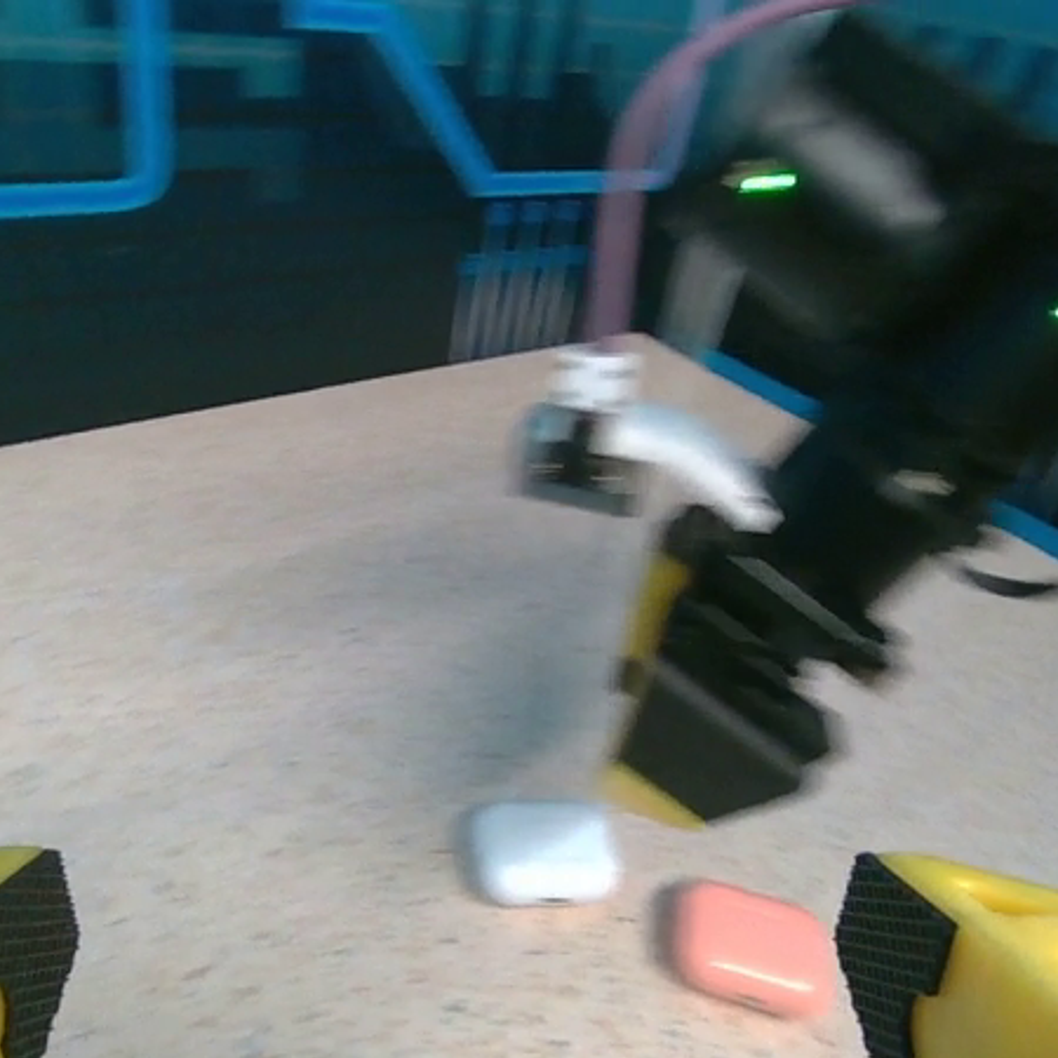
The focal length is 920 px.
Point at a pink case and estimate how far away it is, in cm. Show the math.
Pixel: (753, 951)
Opposite edges: (739, 1001), (771, 898)
Span in pixels = √((771 - 739)² + (1001 - 898)²) = 108 px
Actual span ≈ 4.2 cm
Depth = focal length · actual span / span in pixels = 920 · 4.2 / 108 = 35.8 cm
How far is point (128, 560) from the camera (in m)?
0.503
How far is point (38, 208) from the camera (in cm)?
52.3
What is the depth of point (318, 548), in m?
0.539
